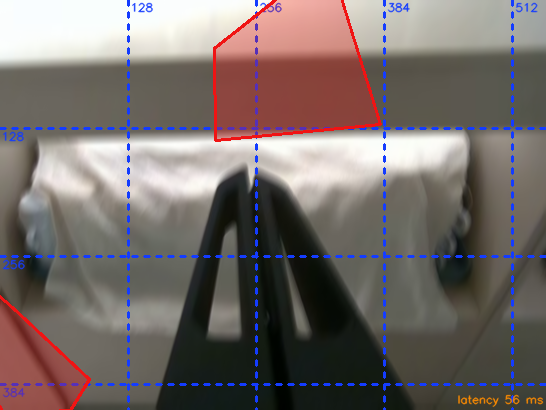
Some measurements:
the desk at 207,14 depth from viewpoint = 573 mm
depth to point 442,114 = 572 mm
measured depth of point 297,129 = 571 mm
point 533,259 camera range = 774 mm
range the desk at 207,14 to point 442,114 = 288 mm
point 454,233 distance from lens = 898 mm
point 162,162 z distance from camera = 845 mm
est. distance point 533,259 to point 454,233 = 145 mm
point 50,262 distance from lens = 841 mm
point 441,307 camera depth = 878 mm
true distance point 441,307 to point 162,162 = 535 mm
